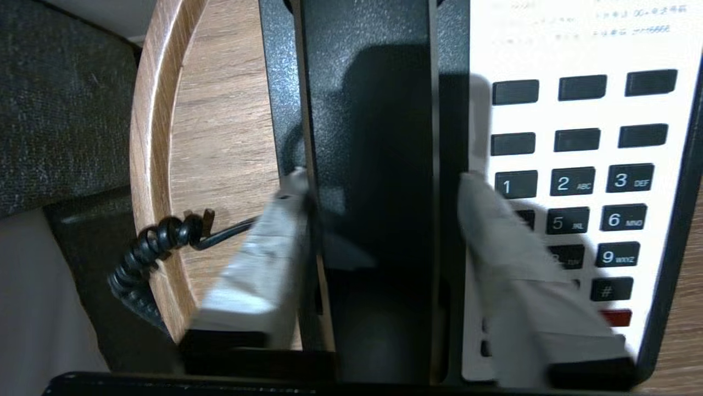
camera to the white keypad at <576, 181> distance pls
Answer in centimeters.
14.9 centimeters

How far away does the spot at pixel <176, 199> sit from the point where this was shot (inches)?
7.4 inches

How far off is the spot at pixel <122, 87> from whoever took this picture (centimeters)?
58.9 centimeters

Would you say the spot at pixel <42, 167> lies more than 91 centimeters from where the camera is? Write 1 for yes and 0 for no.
0

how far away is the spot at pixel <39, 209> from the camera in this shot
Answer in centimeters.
44.7 centimeters

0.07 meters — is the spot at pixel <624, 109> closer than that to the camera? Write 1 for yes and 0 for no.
0

